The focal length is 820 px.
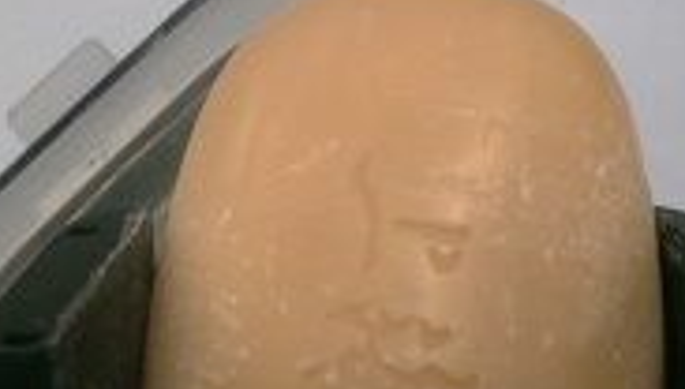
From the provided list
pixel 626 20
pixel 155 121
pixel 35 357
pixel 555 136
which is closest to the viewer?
pixel 35 357

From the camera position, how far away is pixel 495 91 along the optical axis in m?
0.09

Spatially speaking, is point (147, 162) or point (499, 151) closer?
point (499, 151)

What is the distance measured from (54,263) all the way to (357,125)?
0.04 m

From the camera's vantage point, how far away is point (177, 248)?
0.09 m

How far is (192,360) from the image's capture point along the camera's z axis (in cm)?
8.5

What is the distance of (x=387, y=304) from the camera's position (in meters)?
0.08

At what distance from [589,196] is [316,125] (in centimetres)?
3.1

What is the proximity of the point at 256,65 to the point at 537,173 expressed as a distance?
3.6 centimetres

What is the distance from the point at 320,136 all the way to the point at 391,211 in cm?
1.3

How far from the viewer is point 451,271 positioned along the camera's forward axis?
0.267 ft

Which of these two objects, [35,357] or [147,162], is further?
[147,162]

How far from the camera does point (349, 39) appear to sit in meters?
0.10

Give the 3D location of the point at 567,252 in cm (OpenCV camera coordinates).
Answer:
(2.4, 0.6, 8.6)

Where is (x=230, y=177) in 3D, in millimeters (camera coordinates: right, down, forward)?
(-13, -2, 91)

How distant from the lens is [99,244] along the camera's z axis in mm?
92

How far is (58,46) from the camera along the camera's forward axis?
0.21 m

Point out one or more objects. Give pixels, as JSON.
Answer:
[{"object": "white soap dish", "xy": [35, 200]}]
